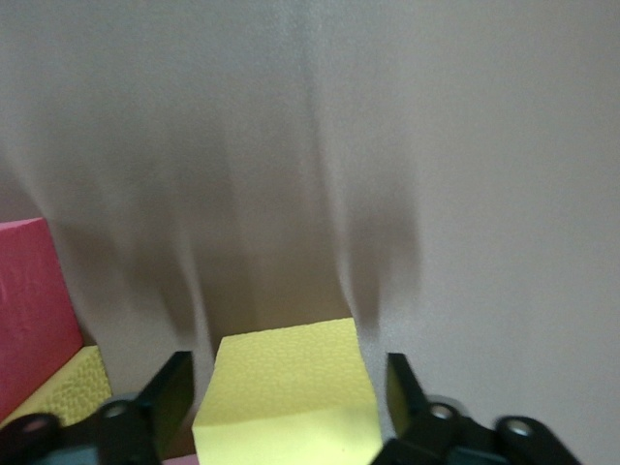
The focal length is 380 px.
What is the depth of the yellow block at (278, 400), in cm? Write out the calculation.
True span ≈ 5.5 cm
Edge pixels: (199, 410), (372, 389)
Apparent span = √((372 - 199)² + (410 - 389)²) = 174 px
Depth = focal length · true span / apparent span = 380 · 5.5 / 174 = 12.0 cm
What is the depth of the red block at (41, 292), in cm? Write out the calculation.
True span ≈ 6.4 cm
Edge pixels: (41, 219), (41, 384)
Apparent span = 384 - 219 = 165 px
Depth = focal length · true span / apparent span = 380 · 6.4 / 165 = 14.7 cm
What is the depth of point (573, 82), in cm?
14.9
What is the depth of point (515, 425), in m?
0.099
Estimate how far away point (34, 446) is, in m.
0.093
